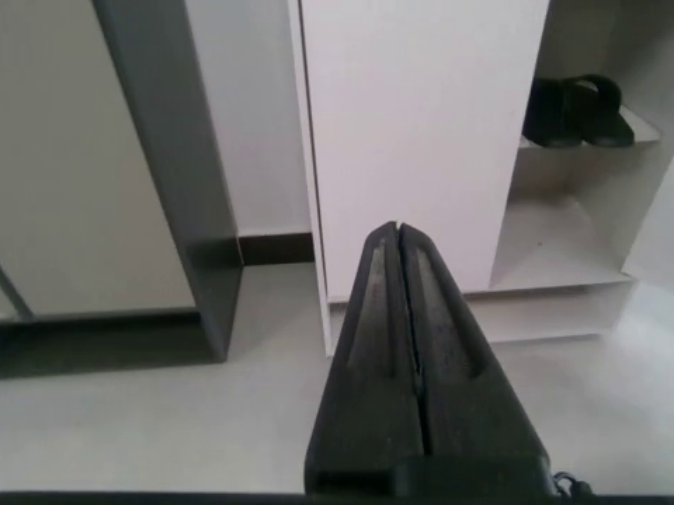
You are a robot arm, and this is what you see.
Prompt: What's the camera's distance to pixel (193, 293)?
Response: 60.6 centimetres.

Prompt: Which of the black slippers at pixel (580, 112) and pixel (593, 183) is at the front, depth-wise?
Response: The black slippers at pixel (580, 112).

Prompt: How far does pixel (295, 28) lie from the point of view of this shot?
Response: 41.9 centimetres.

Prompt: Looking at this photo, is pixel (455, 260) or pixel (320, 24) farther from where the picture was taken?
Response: Pixel (455, 260).

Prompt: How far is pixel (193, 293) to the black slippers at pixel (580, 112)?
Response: 54.9 centimetres.

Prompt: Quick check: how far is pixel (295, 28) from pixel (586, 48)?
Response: 49.0 centimetres.

